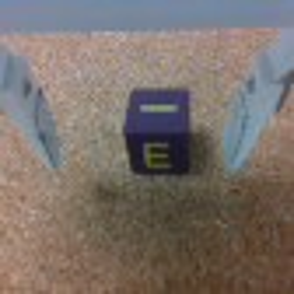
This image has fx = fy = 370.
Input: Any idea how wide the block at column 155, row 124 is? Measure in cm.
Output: 3.3
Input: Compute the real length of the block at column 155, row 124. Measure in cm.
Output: 4.8
